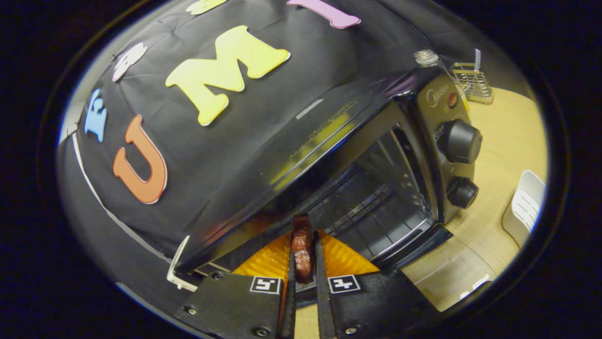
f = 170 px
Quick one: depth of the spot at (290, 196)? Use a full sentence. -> The range from the camera to the spot at (290, 196) is 8.8 centimetres.
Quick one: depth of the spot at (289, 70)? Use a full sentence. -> The range from the camera to the spot at (289, 70) is 39.2 centimetres.
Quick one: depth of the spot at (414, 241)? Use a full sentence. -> The range from the camera to the spot at (414, 241) is 13.9 centimetres.
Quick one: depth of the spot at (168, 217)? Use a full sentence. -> The range from the camera to the spot at (168, 217) is 47.5 centimetres.
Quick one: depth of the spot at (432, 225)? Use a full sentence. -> The range from the camera to the spot at (432, 225) is 13.3 centimetres.
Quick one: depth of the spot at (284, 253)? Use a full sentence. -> The range from the camera to the spot at (284, 253) is 9.8 centimetres.
